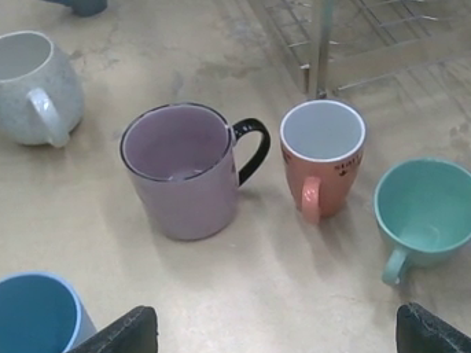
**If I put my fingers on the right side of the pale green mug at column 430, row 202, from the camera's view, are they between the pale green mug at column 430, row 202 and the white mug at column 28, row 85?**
no

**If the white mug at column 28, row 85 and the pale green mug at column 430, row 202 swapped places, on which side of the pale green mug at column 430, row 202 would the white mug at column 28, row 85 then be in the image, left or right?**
right

